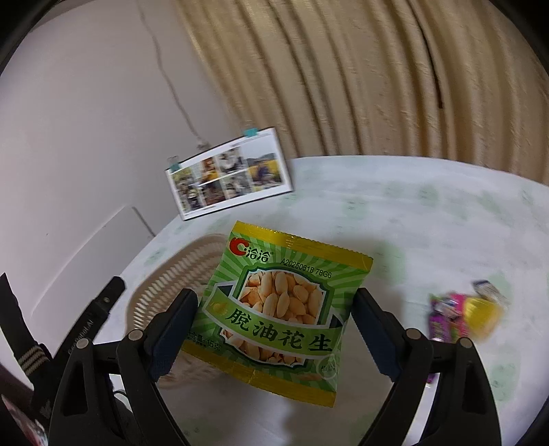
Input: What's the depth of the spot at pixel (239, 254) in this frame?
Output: About 4.8in
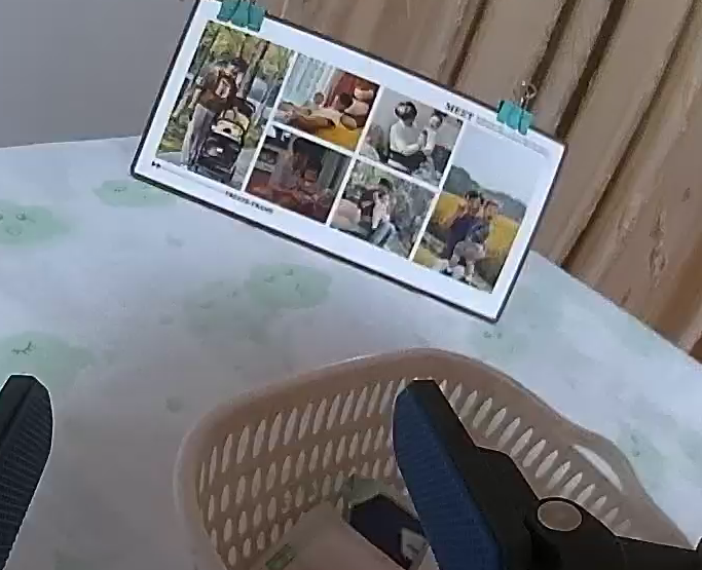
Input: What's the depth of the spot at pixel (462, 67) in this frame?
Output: About 37.5in
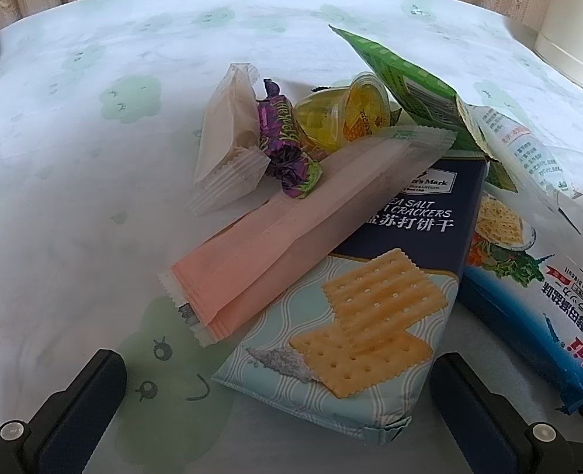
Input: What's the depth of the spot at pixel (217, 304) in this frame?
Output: About 4.1in
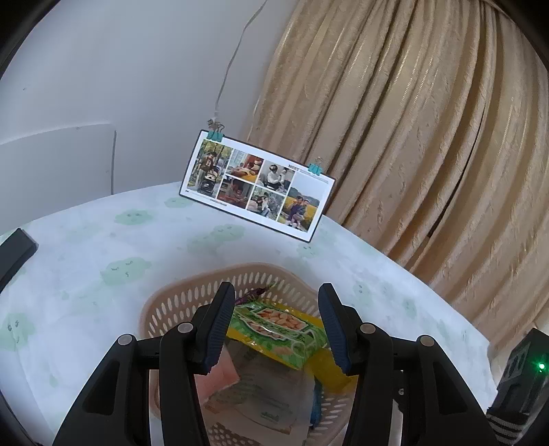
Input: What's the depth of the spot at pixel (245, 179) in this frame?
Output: About 15.8in
